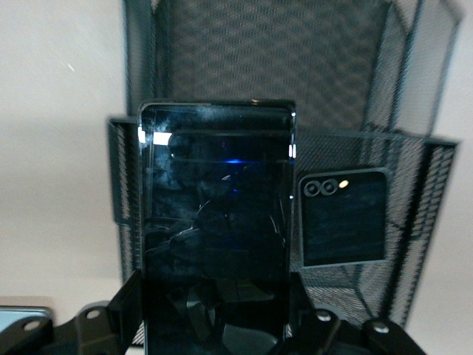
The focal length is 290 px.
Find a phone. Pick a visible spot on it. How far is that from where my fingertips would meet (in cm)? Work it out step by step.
Where the fingertips would meet: pixel (219, 282), depth ≈ 16.4 cm
Phone: pixel (342, 203), depth ≈ 22.7 cm
Ahead = object depth − fingertip depth = 22.7 − 16.4 = 6.3 cm
Right of the fingertips ≈ 9.4 cm
Down from the fingertips ≈ -4.0 cm
Straight-line distance = √(ahead² + right² + down²) = √(6.3² + 9.4² + (-4.0)²) = 12.0 cm
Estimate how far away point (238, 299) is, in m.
0.13
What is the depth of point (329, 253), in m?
0.24
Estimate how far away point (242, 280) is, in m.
0.13
